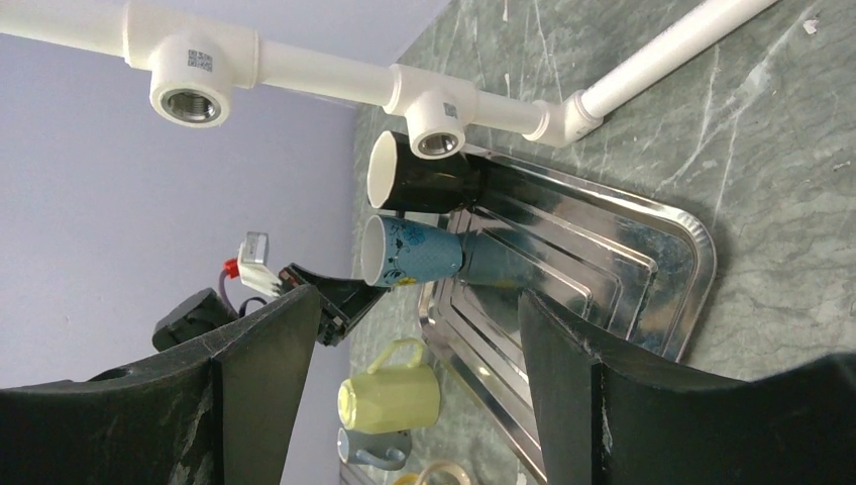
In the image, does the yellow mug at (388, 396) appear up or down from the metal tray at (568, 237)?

down

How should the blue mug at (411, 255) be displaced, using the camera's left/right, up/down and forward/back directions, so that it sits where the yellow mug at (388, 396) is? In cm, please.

3.0 centimetres to the left / 17.1 centimetres down / 4.4 centimetres forward

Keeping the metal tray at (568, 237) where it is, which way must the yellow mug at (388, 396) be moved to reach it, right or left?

right

